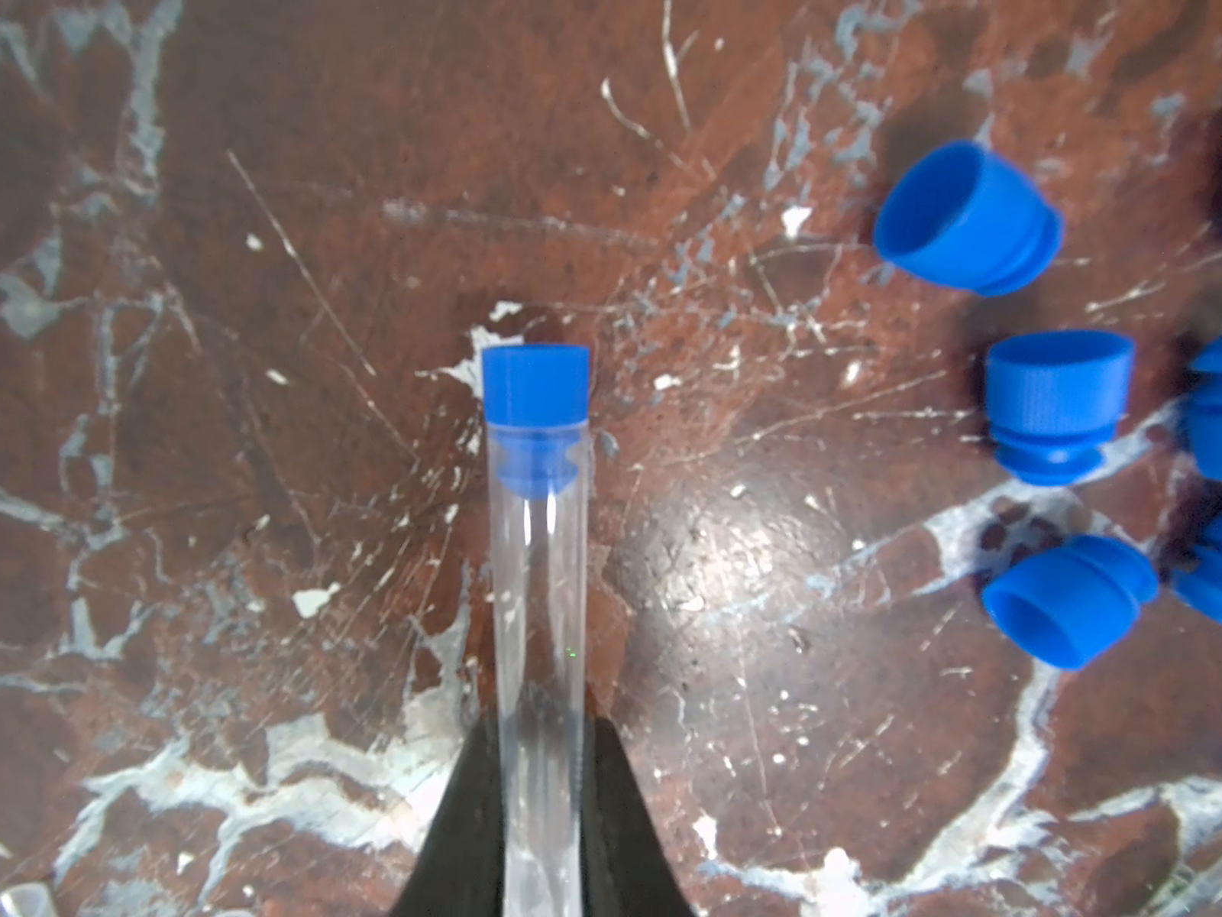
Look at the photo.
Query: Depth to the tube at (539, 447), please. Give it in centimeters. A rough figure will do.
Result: Roughly 8 cm from the viewpoint.
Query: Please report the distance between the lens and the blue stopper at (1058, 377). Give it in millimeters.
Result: Around 72 mm.
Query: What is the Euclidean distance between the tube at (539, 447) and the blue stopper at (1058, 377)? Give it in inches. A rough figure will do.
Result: Estimated: 3 in.
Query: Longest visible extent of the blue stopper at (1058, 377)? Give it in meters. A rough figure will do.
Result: About 0.02 m.
